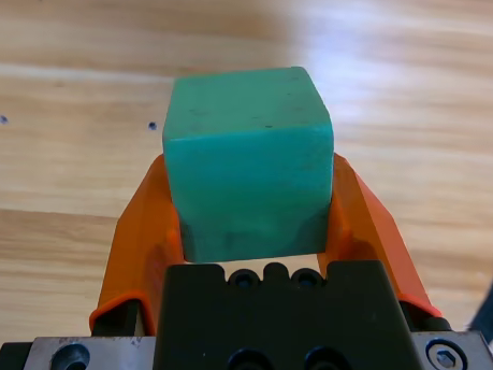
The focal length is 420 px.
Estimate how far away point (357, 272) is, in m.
0.082
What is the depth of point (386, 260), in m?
0.095
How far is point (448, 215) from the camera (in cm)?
21.2
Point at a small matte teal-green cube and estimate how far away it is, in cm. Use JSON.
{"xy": [249, 143], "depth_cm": 10.7}
